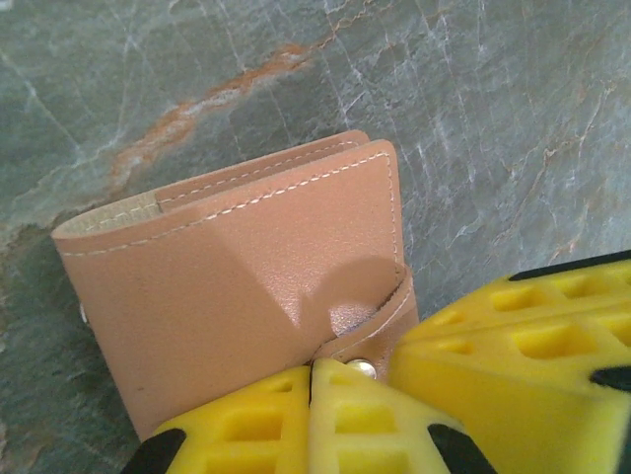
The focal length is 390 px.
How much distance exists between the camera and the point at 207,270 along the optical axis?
67 millimetres

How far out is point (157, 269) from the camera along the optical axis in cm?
6.2

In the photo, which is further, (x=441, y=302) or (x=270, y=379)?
(x=441, y=302)

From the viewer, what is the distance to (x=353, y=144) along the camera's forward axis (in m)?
0.103

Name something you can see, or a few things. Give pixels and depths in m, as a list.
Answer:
- folded card holder [237,276]: 0.071 m

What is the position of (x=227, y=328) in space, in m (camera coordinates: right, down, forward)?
(-0.016, 0.017, 0.073)

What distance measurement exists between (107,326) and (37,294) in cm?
1.7

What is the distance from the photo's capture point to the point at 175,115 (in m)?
0.078

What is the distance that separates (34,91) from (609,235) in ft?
1.172

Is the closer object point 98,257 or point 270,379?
point 98,257

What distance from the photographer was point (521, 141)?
173 mm

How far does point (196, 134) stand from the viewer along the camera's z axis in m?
0.081

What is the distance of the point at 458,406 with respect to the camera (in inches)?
2.59

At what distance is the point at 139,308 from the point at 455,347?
5.6cm

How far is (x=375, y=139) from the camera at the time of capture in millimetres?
115

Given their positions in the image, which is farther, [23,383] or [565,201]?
[565,201]

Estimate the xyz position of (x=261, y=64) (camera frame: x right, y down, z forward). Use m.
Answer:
(-0.011, -0.039, 0.087)

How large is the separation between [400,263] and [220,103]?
60 millimetres
